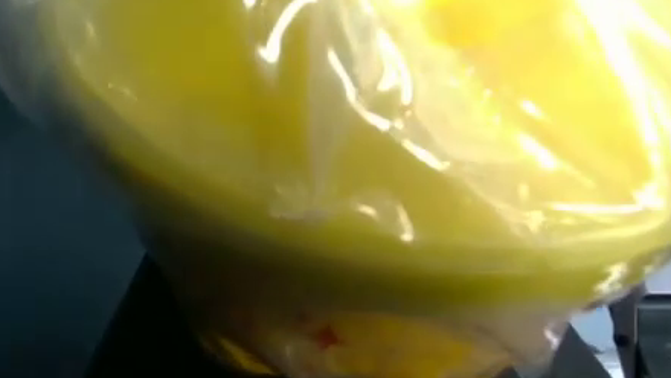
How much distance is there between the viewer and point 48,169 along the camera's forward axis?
0.28 meters

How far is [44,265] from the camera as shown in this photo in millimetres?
245

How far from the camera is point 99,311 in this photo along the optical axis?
0.24m

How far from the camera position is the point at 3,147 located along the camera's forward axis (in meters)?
0.29

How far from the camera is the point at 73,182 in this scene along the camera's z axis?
0.28 meters

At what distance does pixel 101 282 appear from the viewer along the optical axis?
0.799 ft
